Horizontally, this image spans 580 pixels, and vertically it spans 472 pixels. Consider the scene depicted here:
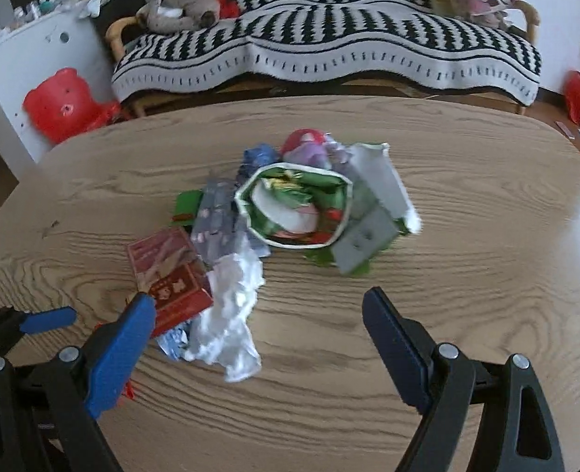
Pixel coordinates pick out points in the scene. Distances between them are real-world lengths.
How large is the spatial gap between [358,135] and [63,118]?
4.256 feet

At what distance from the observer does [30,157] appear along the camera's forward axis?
86.4cm

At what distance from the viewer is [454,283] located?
21.5 cm

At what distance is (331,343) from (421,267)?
0.330 feet

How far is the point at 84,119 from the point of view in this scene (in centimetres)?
98.5

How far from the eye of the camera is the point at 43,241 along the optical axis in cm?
30.3

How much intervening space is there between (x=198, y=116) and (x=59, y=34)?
1375 millimetres

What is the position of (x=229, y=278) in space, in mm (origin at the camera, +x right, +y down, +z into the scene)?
(-45, 32, 210)

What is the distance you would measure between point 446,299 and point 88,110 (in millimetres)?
1465

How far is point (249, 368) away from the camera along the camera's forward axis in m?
0.185

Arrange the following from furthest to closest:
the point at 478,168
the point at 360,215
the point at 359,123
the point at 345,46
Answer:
the point at 345,46 > the point at 359,123 > the point at 478,168 > the point at 360,215

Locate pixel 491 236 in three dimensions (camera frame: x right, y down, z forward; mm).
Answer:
(203, 4, 235)

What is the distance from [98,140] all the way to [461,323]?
64.9 cm

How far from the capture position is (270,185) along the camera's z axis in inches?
9.08

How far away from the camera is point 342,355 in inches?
7.65

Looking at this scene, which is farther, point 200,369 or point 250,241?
point 250,241

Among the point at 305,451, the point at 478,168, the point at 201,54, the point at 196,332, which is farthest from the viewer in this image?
the point at 201,54

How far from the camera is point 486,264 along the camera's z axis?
0.219 metres

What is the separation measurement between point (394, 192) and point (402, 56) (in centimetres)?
74.6

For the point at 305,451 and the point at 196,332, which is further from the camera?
the point at 196,332

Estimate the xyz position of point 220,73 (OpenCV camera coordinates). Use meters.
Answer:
(-0.222, -0.544, 0.830)

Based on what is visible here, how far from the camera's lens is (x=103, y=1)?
0.883 metres
